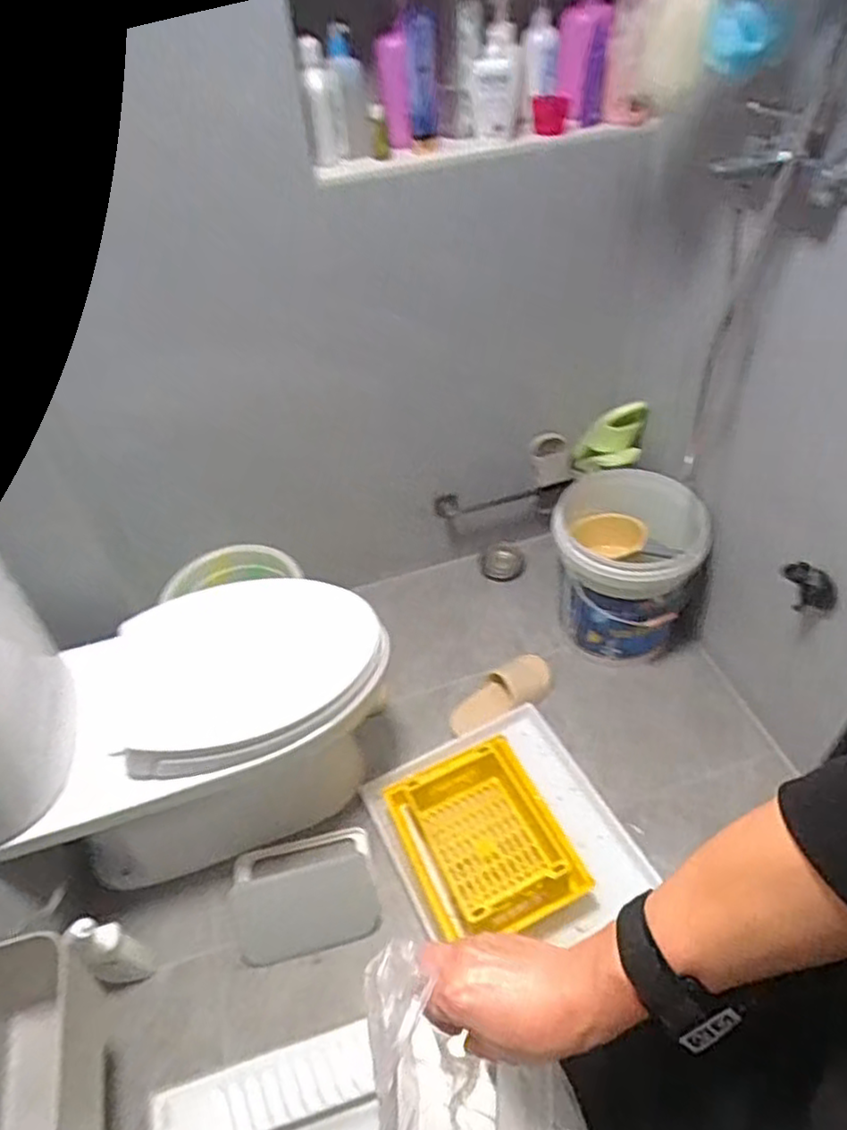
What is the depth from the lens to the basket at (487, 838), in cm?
123.9
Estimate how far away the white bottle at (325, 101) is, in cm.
112.4
